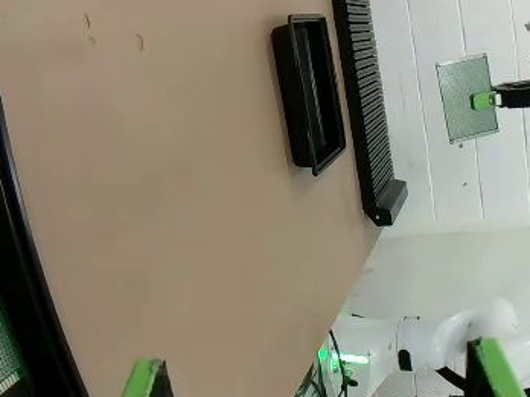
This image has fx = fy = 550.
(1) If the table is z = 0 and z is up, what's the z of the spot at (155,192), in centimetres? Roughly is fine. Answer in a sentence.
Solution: It's 0 centimetres up.
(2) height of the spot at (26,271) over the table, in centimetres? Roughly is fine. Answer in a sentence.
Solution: Its height is 3 centimetres.
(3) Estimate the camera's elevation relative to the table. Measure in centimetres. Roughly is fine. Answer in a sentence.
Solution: The camera is at 24 centimetres.
